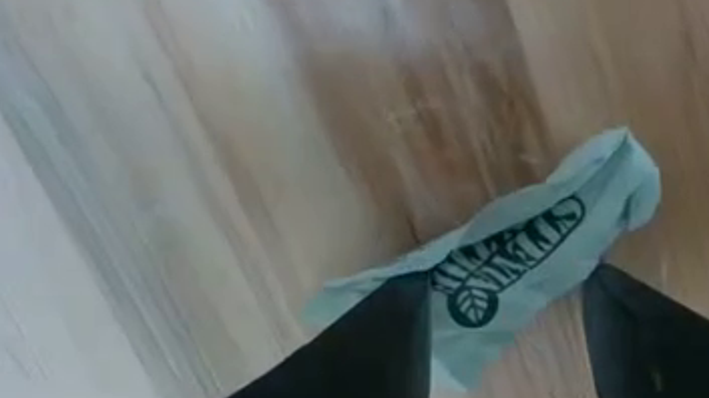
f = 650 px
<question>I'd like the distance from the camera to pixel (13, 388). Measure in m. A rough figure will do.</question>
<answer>0.14</answer>
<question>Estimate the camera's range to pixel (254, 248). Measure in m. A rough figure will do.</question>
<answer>0.12</answer>
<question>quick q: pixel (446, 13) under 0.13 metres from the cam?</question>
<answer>Yes</answer>
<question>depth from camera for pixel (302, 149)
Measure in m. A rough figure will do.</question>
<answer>0.11</answer>
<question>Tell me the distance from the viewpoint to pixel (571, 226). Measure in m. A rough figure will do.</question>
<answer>0.10</answer>
